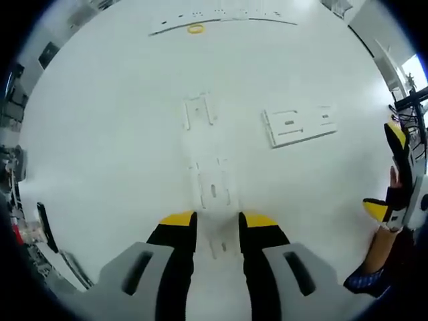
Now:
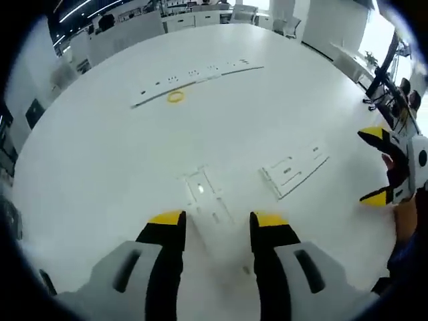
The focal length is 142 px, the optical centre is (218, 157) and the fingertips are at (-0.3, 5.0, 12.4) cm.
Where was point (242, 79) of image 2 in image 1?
[269, 28]
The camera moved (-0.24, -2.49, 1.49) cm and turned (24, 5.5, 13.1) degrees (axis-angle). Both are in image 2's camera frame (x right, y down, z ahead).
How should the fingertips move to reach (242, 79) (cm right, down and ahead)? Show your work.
In image 1: (269, 28)
Lens distortion: too large to triangulate
Depth by eye ≈ 21.6 cm
Right of the camera ≈ 4.2 cm
Down from the camera ≈ -13.6 cm
From the fingertips = (right, down, depth) - fingertips = (4.2, -13.6, 21.6) - (-0.3, 5.0, 12.4) = (4.5, -18.6, 9.2) cm
If I closed now, would that point be between the fingertips? no
